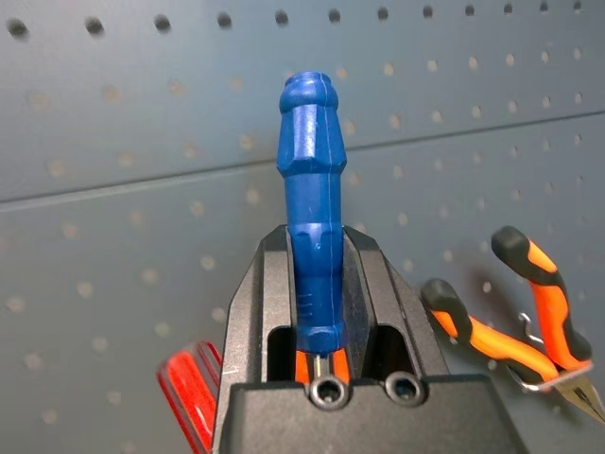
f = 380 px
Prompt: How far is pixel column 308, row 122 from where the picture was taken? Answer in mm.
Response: around 117 mm

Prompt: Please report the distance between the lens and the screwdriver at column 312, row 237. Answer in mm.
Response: around 115 mm

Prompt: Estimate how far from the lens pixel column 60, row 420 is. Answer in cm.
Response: around 15.5 cm

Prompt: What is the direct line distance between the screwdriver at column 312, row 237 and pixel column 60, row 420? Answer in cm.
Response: around 13.7 cm

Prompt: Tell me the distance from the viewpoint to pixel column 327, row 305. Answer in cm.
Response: around 11.7 cm

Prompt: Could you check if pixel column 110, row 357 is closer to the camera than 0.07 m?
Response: no

